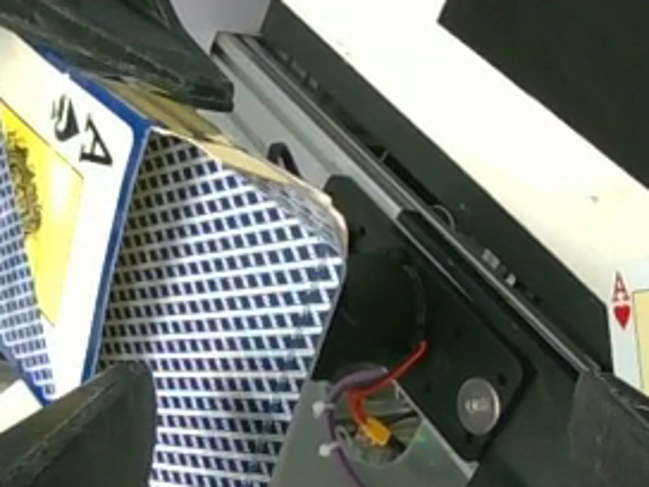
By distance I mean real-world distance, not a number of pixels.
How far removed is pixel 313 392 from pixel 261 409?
18.64 inches

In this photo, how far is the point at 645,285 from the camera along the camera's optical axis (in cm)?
42.7

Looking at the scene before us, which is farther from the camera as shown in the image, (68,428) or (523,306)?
(523,306)

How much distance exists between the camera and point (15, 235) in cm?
19.8

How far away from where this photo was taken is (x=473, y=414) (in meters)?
0.501

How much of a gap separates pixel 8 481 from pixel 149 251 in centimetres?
7.8

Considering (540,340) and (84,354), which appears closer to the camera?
(84,354)

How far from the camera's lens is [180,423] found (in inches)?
6.63

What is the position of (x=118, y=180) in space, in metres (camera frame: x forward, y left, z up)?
(0.167, 0.036, 0.011)

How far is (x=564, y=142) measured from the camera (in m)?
0.469

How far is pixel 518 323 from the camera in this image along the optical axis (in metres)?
0.486

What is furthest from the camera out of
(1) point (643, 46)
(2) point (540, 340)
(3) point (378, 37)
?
(3) point (378, 37)

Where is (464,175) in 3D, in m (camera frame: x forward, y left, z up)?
(0.528, -0.079, 0.038)

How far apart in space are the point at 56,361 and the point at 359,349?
0.338 m

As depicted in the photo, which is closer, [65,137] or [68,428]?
[68,428]

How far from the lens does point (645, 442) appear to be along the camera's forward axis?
0.107 m

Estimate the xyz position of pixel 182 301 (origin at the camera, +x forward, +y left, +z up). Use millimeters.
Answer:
(167, 25, -10)

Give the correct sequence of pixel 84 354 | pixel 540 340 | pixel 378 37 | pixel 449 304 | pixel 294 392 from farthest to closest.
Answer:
1. pixel 378 37
2. pixel 449 304
3. pixel 540 340
4. pixel 84 354
5. pixel 294 392

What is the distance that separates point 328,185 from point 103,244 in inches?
17.60

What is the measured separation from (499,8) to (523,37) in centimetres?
2.6

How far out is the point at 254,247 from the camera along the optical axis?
158 millimetres

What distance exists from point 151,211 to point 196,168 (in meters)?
0.013

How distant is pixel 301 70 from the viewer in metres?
0.664
